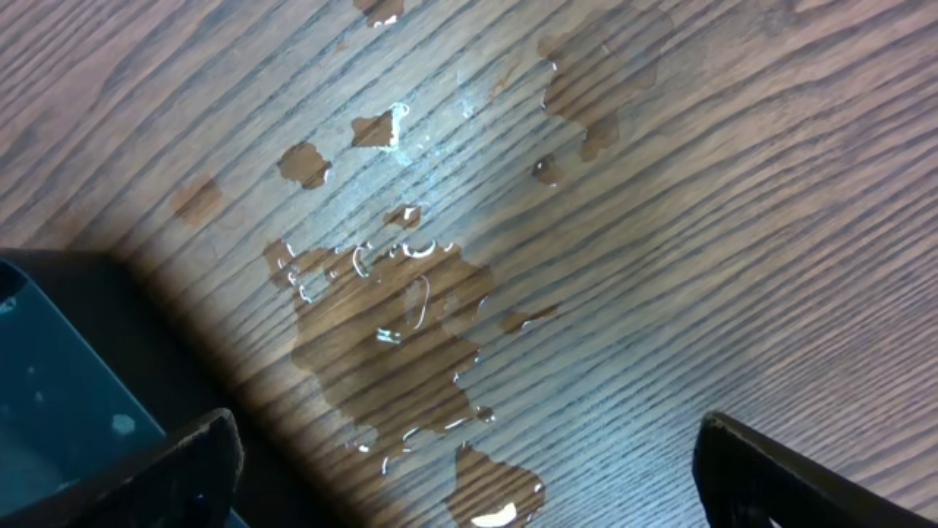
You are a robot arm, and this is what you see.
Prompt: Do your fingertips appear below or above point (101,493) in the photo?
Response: In the photo, the fingertips are above point (101,493).

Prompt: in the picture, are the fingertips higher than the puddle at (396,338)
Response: No.

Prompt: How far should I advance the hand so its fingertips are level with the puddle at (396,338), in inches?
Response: The puddle at (396,338) is 3.1 inches ahead.

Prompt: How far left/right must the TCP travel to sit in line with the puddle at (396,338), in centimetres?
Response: It's 2.6 centimetres to the left.

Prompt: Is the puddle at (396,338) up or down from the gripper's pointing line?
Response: You'd move down.

